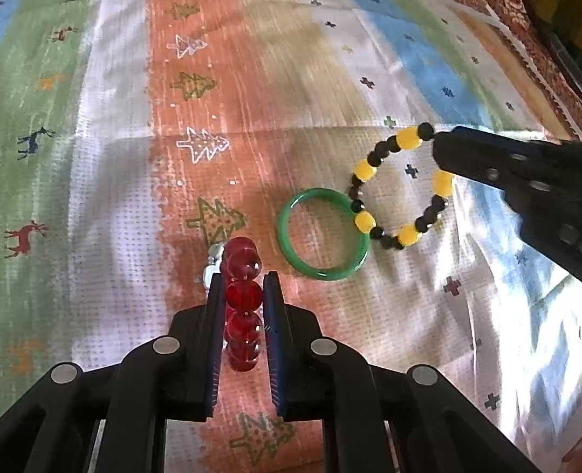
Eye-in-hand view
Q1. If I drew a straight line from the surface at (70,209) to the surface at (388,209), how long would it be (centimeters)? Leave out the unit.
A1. 25

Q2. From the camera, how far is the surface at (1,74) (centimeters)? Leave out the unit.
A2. 21

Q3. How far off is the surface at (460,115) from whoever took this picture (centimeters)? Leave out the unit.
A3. 37

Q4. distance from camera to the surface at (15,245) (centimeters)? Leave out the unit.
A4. 17

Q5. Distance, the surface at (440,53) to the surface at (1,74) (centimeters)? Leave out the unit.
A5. 60

